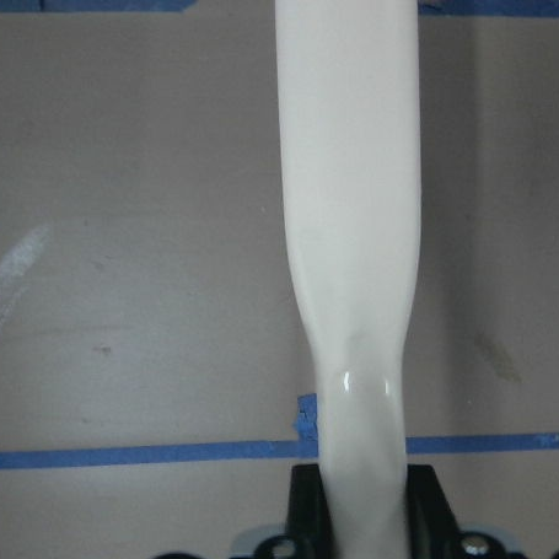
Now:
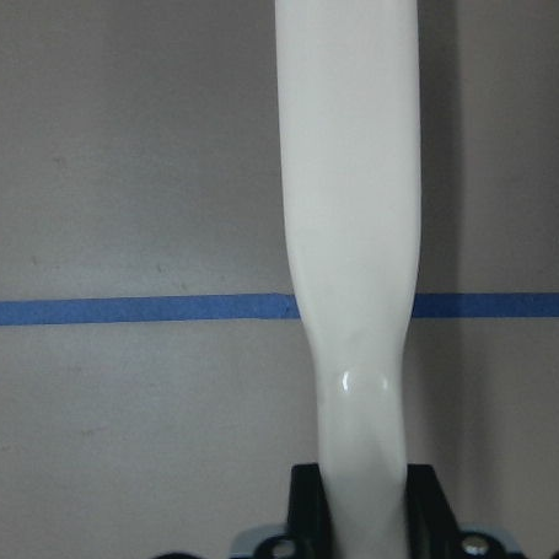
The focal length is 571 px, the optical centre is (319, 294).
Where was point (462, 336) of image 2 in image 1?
hidden
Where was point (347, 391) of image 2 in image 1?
moved
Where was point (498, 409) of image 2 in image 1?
hidden
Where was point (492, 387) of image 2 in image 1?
hidden
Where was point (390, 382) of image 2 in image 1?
moved
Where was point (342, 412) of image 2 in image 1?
moved
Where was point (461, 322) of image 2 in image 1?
hidden
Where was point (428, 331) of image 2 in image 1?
hidden
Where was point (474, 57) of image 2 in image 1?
hidden
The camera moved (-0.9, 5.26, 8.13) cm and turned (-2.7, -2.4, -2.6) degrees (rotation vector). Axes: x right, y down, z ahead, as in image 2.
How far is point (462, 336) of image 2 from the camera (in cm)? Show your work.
Match in image 1: hidden, so can't triangulate
Estimated depth ~ 23.3 cm
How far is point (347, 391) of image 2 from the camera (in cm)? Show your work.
Match in image 1: it moved, so can't triangulate
Estimated depth ~ 15.7 cm
